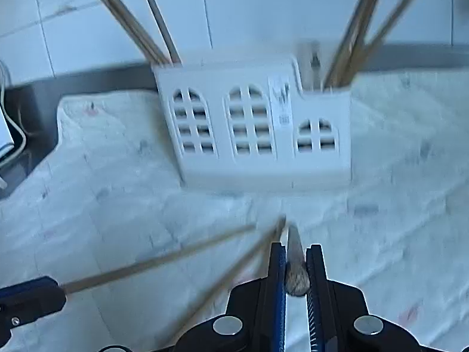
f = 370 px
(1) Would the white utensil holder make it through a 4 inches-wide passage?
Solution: no
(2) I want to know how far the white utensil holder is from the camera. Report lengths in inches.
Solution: around 13.8 inches
